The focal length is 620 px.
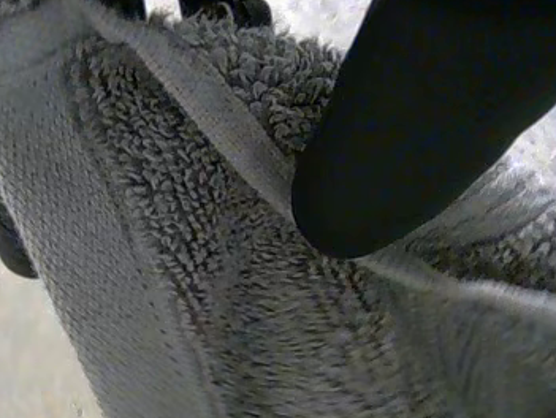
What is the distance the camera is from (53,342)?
53.7 centimetres

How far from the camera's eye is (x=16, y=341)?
0.53 m

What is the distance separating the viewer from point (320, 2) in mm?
768

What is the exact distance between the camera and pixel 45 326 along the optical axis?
54.3 cm

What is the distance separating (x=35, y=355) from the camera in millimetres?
529
